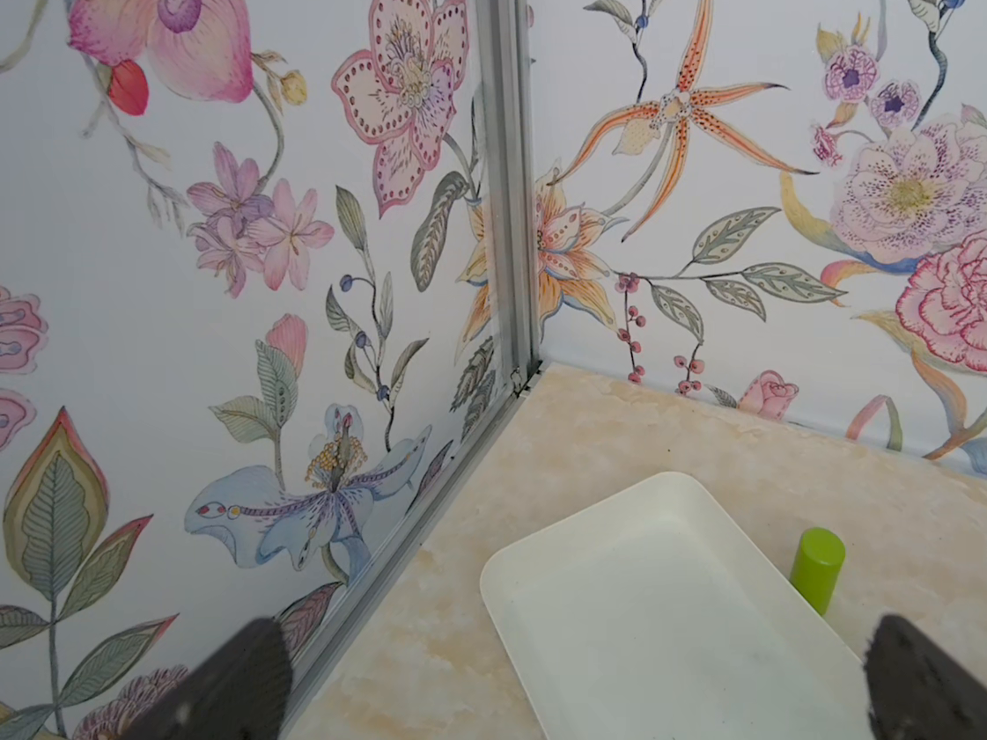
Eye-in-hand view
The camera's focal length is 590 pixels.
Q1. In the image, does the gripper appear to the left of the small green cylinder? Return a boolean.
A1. true

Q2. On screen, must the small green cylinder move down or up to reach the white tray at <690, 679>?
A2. down

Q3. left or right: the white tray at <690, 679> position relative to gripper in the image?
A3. right

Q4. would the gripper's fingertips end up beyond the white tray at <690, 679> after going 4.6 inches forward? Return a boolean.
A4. false

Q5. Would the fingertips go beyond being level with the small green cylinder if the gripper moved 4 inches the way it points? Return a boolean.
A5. false

